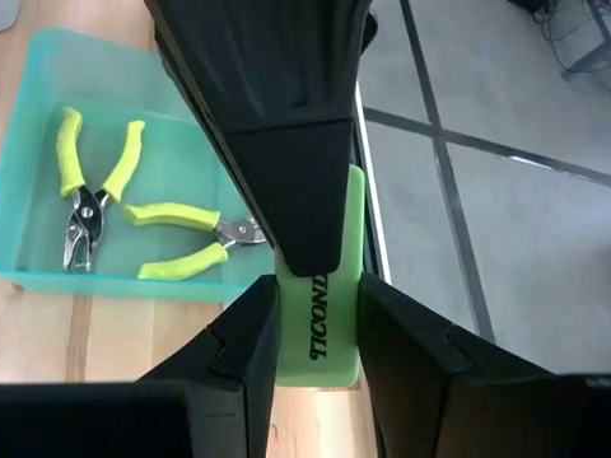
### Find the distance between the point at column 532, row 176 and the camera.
around 2.18 m

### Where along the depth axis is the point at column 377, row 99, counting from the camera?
around 1.86 m

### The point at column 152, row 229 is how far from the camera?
around 0.33 m

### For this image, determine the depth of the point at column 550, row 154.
around 2.34 m

